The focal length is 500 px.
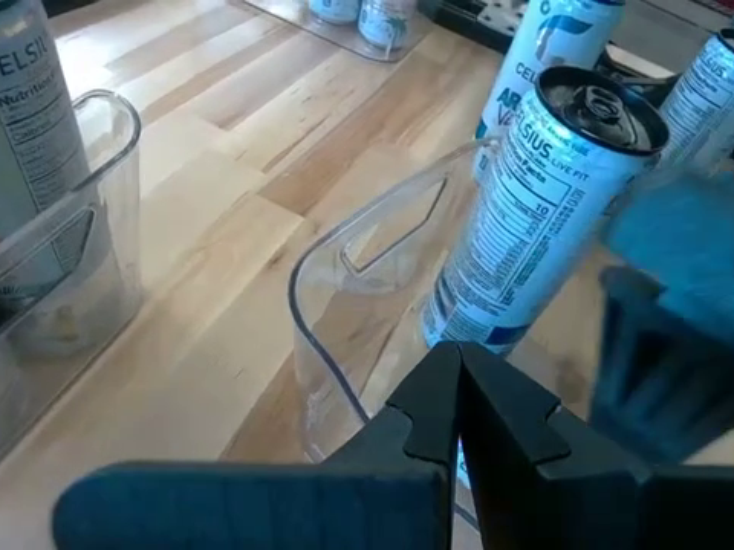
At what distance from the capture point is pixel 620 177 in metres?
0.16

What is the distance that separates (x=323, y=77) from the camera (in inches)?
17.89

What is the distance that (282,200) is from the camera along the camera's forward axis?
13.49 inches

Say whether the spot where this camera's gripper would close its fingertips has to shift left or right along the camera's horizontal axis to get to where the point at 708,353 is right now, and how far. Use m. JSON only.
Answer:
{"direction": "right", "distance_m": 0.064}

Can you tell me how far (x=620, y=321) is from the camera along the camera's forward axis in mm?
128

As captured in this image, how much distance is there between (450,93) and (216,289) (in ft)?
1.04

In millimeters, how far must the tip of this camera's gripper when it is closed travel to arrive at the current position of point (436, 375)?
25

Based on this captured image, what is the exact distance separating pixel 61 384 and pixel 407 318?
17.5 centimetres

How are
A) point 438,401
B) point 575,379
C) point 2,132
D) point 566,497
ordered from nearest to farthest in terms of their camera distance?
point 566,497 < point 438,401 < point 2,132 < point 575,379

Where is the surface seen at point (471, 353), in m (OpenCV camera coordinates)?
(0.021, 0.016, 0.096)

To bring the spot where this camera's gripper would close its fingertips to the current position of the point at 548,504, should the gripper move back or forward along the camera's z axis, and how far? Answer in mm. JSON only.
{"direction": "back", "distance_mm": 56}

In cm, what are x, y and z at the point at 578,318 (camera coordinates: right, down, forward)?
(14.5, 3.0, 32.5)

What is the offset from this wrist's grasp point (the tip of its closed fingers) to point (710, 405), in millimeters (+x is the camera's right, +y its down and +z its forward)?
(67, 14, 11)

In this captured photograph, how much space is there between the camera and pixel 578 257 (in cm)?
19.0

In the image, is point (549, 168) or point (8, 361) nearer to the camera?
point (549, 168)

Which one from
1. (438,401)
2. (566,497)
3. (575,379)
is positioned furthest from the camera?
(575,379)

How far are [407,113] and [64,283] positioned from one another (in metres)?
0.33

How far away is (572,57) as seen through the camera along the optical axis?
300 mm

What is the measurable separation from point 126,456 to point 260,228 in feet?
0.50

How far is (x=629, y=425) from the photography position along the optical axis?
0.14 meters

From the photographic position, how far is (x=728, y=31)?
29.3cm

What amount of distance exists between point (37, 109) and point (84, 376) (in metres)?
0.13

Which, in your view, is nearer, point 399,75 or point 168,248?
point 168,248

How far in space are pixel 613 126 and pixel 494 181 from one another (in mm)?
46

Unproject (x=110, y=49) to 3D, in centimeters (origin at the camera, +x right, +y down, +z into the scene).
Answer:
(-20.1, -17.8, 41.2)

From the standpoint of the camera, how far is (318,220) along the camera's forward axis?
33.7cm

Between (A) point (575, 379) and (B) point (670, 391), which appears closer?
(B) point (670, 391)
